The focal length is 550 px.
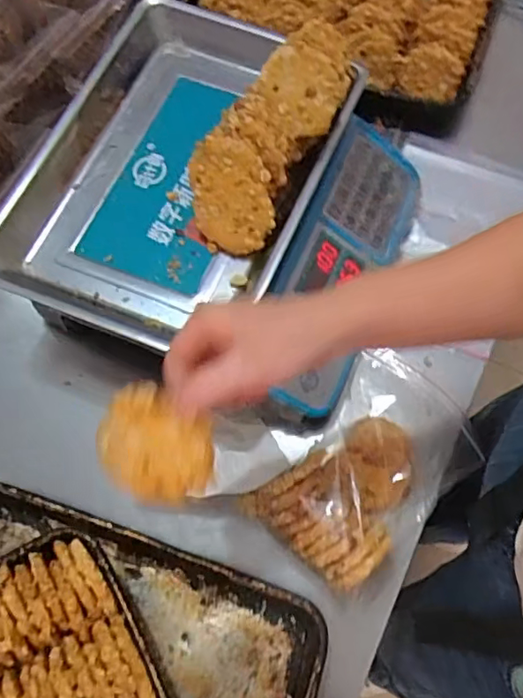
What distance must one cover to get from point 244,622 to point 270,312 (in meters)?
0.33

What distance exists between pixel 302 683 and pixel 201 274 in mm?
396

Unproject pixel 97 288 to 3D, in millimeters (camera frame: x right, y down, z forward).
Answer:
(-154, -55, 531)

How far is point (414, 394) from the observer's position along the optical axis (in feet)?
1.89

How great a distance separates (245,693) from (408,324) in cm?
38.1

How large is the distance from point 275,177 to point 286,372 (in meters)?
0.25

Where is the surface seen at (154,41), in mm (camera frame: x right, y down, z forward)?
(-117, -338, 637)

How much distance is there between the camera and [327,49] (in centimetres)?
56.0

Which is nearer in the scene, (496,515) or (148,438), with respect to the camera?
(148,438)

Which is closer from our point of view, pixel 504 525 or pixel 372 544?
pixel 504 525

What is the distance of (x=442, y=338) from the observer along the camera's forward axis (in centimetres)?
39.1

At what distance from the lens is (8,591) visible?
1.460 feet

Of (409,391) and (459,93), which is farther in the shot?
(459,93)

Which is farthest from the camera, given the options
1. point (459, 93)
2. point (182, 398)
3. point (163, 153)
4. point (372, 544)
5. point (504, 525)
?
point (459, 93)

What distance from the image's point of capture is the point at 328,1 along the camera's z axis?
739mm

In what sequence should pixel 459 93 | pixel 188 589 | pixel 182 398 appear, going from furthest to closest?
pixel 459 93 > pixel 188 589 > pixel 182 398

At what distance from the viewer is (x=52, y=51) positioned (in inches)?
26.56

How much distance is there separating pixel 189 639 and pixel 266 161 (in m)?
0.46

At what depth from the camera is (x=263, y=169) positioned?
51.6 centimetres

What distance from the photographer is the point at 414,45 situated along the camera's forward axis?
0.72 metres

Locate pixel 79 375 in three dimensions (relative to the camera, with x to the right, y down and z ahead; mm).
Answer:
(-203, 31, 627)

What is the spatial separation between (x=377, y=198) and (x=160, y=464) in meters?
0.41

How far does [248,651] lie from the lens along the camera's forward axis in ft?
1.68
